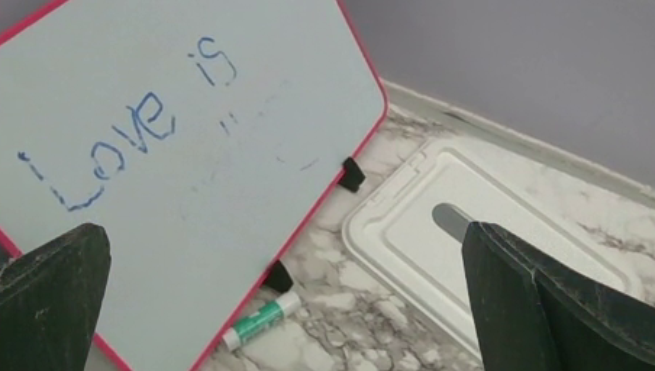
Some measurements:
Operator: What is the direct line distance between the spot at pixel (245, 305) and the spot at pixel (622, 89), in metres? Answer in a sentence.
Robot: A string stretched from the spot at pixel (245, 305) to the spot at pixel (622, 89) would measure 0.490 metres.
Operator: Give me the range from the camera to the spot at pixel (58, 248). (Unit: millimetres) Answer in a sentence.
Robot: The distance between the lens and the spot at pixel (58, 248) is 122 millimetres.
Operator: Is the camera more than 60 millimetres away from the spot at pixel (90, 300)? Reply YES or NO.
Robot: YES
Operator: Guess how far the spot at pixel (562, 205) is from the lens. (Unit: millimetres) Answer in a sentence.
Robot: The camera sees the spot at pixel (562, 205) at a depth of 753 millimetres.
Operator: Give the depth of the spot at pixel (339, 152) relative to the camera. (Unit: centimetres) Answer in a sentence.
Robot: The camera is separated from the spot at pixel (339, 152) by 67.2 centimetres.
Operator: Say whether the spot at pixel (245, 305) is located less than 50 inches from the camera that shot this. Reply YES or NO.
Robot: YES
